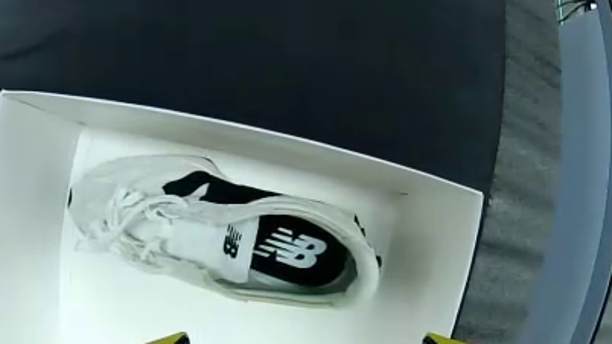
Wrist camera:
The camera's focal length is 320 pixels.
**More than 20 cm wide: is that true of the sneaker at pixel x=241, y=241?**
No

